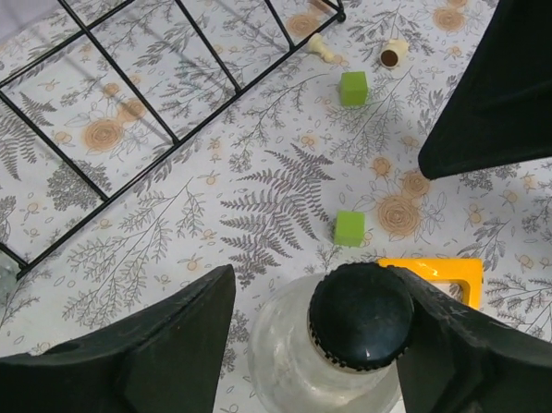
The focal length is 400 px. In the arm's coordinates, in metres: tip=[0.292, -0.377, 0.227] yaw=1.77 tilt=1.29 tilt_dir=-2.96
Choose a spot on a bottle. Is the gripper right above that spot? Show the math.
Bottle: at (329, 339)
Where the gripper would land: (298, 347)
Offset right in the image ≈ 0.004 m
Offset up in the image ≈ -0.028 m (measured in the arm's xy plane; from this camera angle, the point appears above the landing spot)
Image right, in the arm's axes = (cos(yaw), sin(yaw)) = (cos(1.77), sin(1.77)) = (-0.198, 0.980)
Image up, in the arm's axes = (-sin(yaw), cos(yaw)) = (-0.980, -0.198)
Move = offset right × image right + offset up × image up = 0.004 × (-0.198, 0.980) + (-0.028) × (-0.980, -0.198) = (0.027, 0.009) m
Target = tip + move = (0.292, -0.377) + (0.027, 0.009) = (0.319, -0.368) m
Length of the move = √(0.027² + 0.009²) = 0.028 m
Lined up (within 0.02 m)? 0.028 ≥ 0.02, so no
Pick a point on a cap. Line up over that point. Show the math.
Cap: at (361, 299)
Where the gripper would land: (298, 347)
Offset right in the image ≈ 0.013 m
Offset up in the image ≈ -0.019 m (measured in the arm's xy plane; from this camera angle, the point appears above the landing spot)
Image right, in the arm's axes = (cos(yaw), sin(yaw)) = (cos(1.77), sin(1.77)) = (-0.198, 0.980)
Image up, in the arm's axes = (-sin(yaw), cos(yaw)) = (-0.980, -0.198)
Move = offset right × image right + offset up × image up = 0.013 × (-0.198, 0.980) + (-0.019) × (-0.980, -0.198) = (0.016, 0.017) m
Target = tip + move = (0.292, -0.377) + (0.016, 0.017) = (0.308, -0.360) m
Length of the move = √(0.016² + 0.017²) = 0.023 m
Lined up before moving (within 0.02 m)? 0.023 ≥ 0.02, so no
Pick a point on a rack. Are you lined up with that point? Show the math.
Rack: at (27, 265)
Where the gripper would land: (298, 347)
Offset right in the image ≈ -0.235 m
Offset up in the image ≈ 0.064 m
Image right, in the arm's axes = (cos(yaw), sin(yaw)) = (cos(1.77), sin(1.77)) = (-0.198, 0.980)
Image up, in the arm's axes = (-sin(yaw), cos(yaw)) = (-0.980, -0.198)
Move = offset right × image right + offset up × image up = -0.235 × (-0.198, 0.980) + 0.064 × (-0.980, -0.198) = (-0.016, -0.243) m
Target = tip + move = (0.292, -0.377) + (-0.016, -0.243) = (0.276, -0.620) m
Length of the move = √((-0.016)² + (-0.243)²) = 0.244 m
Lined up (within 0.02 m)? 0.244 ≥ 0.02, so no
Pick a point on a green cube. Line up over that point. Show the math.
Green cube: at (353, 88)
Where the gripper would land: (298, 347)
Offset right in the image ≈ 0.054 m
Offset up in the image ≈ 0.257 m
Image right, in the arm's axes = (cos(yaw), sin(yaw)) = (cos(1.77), sin(1.77)) = (-0.198, 0.980)
Image up, in the arm's axes = (-sin(yaw), cos(yaw)) = (-0.980, -0.198)
Move = offset right × image right + offset up × image up = 0.054 × (-0.198, 0.980) + 0.257 × (-0.980, -0.198) = (-0.263, 0.002) m
Target = tip + move = (0.292, -0.377) + (-0.263, 0.002) = (0.029, -0.375) m
Length of the move = √((-0.263)² + 0.002²) = 0.263 m
Lined up before moving (within 0.02 m)? 0.263 ≥ 0.02, so no
